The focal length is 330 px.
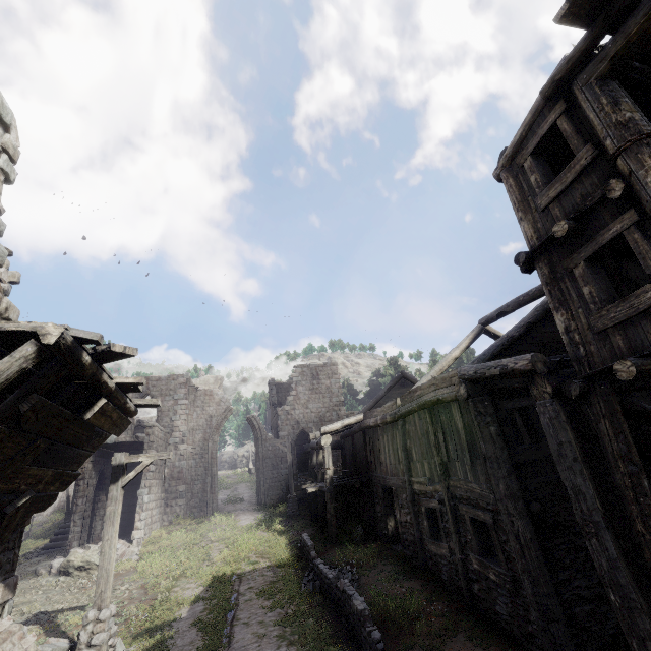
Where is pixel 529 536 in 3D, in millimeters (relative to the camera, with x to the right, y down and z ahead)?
(4271, 4420, 6816)

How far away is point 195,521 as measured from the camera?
22281 mm

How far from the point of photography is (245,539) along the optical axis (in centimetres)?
1659

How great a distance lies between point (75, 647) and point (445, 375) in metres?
11.9

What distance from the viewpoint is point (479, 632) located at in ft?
24.1

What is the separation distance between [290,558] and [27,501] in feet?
33.2

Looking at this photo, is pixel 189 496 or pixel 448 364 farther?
pixel 189 496

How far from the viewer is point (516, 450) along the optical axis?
786 cm

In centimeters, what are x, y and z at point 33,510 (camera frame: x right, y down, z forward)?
(-613, 387, 682)

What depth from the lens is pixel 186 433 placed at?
24969 mm

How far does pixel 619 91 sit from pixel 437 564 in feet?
40.2

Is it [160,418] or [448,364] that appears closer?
[448,364]

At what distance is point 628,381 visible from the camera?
5.88 meters

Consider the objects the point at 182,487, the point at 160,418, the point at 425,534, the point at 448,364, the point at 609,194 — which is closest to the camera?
the point at 609,194

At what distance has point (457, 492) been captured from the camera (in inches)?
356

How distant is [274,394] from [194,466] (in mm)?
9768

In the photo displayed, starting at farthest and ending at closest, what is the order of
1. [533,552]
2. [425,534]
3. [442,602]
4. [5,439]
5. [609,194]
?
[425,534], [442,602], [533,552], [609,194], [5,439]

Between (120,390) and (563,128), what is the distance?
34.8 feet

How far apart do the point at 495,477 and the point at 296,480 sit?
845 inches

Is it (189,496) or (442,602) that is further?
(189,496)

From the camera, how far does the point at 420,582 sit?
10.2m

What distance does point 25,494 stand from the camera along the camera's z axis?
586 cm

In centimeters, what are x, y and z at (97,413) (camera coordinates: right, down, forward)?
(-440, 169, 627)
